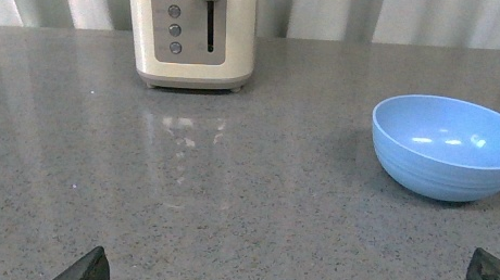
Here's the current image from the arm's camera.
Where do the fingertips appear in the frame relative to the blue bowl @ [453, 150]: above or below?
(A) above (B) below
B
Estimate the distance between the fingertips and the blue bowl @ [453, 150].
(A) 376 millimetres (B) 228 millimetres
A
